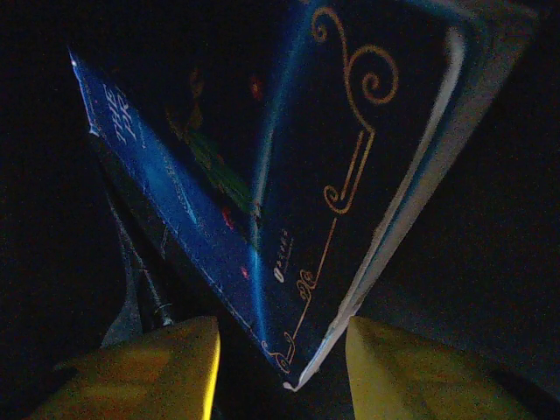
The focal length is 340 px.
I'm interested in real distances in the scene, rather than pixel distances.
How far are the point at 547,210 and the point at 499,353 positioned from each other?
5.1cm

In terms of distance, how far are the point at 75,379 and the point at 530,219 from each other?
108 millimetres

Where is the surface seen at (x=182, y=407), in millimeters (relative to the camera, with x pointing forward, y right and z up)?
(63, -18, -37)

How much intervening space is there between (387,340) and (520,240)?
0.158 ft

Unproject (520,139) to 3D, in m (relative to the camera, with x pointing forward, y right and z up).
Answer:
(0.082, 0.059, 0.017)

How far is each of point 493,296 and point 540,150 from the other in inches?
1.79

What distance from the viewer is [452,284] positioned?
0.110 meters

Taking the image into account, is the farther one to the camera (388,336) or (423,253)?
(423,253)

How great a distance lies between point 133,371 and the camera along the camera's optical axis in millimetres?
70

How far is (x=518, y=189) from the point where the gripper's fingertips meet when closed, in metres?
0.072

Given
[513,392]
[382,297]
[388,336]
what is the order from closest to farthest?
[513,392] < [388,336] < [382,297]

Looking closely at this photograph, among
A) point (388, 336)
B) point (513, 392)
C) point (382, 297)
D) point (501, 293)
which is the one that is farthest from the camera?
point (382, 297)

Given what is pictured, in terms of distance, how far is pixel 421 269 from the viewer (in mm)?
117

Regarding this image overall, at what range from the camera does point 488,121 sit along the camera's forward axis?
86 mm

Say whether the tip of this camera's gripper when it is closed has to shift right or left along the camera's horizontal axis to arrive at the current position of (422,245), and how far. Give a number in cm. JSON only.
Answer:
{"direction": "right", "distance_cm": 4.7}

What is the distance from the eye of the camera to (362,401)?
0.077 meters

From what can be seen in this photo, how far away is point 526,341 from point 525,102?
68 mm

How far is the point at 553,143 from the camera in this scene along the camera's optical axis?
78 mm

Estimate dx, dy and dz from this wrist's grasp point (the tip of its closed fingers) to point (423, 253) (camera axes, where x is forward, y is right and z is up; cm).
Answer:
(2.0, 4.7, 1.9)

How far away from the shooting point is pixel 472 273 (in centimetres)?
10.4

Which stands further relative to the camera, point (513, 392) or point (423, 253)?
point (423, 253)

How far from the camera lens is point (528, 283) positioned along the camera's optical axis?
0.093m

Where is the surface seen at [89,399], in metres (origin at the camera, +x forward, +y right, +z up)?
(0.059, -0.032, -0.033)

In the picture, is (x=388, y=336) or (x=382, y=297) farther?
(x=382, y=297)

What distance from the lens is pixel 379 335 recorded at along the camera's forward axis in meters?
0.078

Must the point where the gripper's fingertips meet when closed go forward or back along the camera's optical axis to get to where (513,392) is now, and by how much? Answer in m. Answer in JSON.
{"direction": "back", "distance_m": 0.036}

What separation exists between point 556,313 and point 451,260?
2.8 cm
